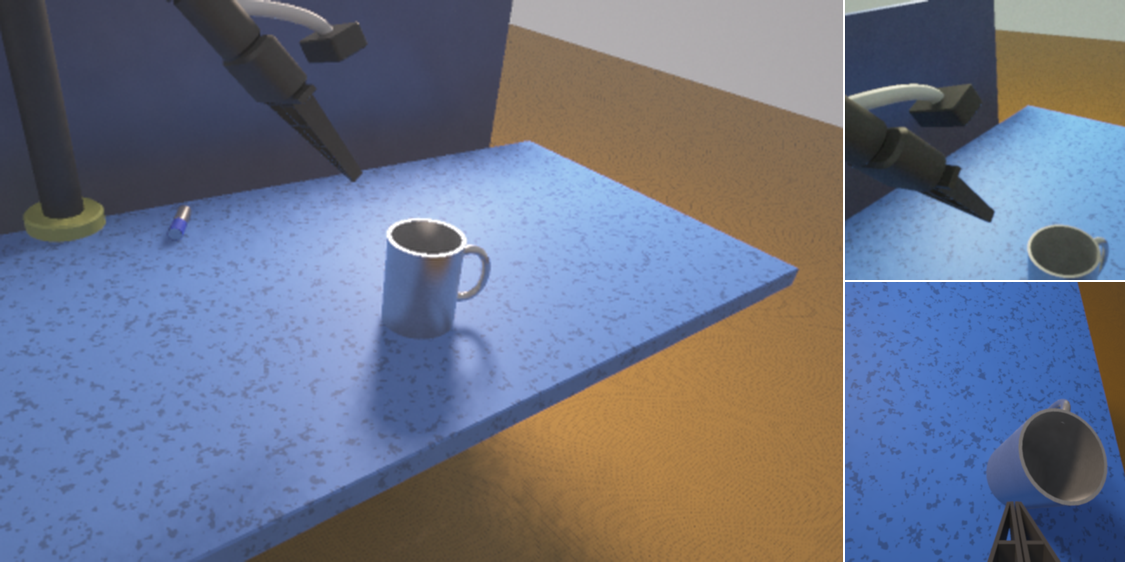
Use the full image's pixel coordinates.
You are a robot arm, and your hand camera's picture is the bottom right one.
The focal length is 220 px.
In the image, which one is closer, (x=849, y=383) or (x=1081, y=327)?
(x=849, y=383)

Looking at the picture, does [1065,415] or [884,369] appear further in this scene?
[884,369]

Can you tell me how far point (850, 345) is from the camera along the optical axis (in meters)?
0.286

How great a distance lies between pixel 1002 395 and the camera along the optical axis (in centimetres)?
31.3

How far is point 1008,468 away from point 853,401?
0.194 m

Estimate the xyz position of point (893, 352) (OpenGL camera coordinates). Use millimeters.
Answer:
(-120, 91, -297)

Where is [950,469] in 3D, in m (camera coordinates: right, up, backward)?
(-0.039, -0.054, -0.257)

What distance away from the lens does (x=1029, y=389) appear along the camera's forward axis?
12.93 inches

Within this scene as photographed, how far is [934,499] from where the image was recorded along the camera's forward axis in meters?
0.241

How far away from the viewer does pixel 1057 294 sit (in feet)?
1.428

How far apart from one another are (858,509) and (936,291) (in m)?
0.328

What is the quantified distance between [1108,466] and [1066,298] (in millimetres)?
331

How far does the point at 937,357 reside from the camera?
1.021 feet

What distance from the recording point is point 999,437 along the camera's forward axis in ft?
0.941

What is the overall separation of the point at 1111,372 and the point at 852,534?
5.374ft

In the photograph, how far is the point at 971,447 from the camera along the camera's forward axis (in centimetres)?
27.3
